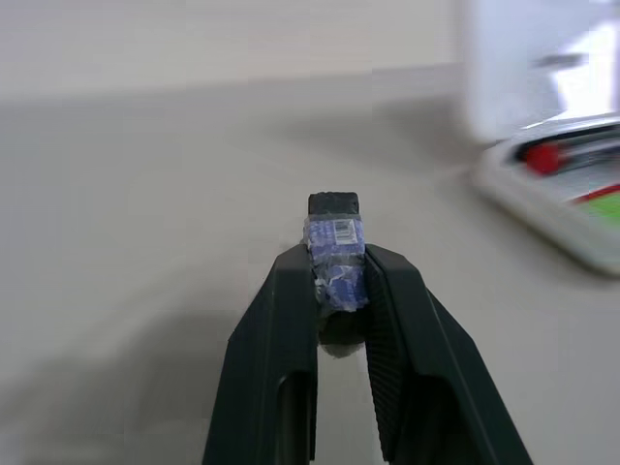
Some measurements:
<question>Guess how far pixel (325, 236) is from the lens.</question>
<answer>0.09 metres</answer>
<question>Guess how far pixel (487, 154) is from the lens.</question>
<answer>0.20 metres</answer>
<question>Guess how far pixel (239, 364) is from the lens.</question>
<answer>0.06 metres</answer>
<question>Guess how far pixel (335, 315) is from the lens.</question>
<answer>0.08 metres</answer>
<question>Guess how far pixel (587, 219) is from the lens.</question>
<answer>0.16 metres</answer>
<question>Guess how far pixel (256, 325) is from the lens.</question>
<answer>0.07 metres</answer>
